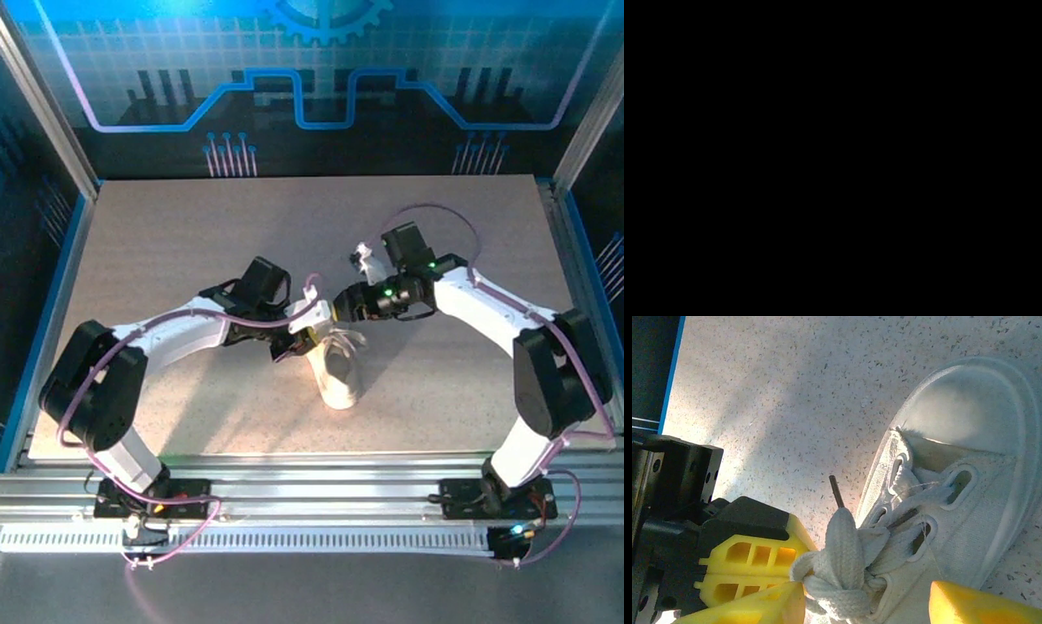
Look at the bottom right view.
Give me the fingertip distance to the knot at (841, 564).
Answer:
0.030 m.
